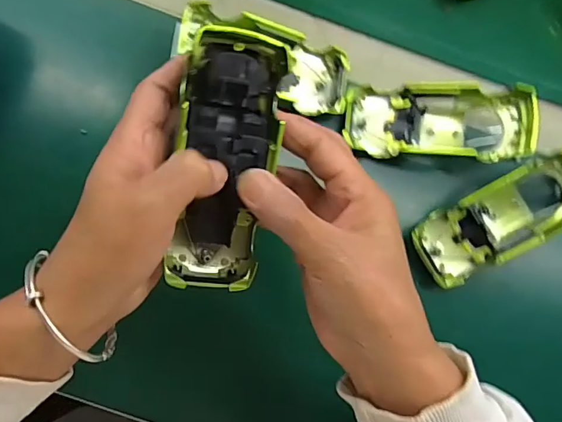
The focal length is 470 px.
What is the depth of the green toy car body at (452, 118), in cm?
36.3
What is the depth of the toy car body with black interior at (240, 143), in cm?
25.1
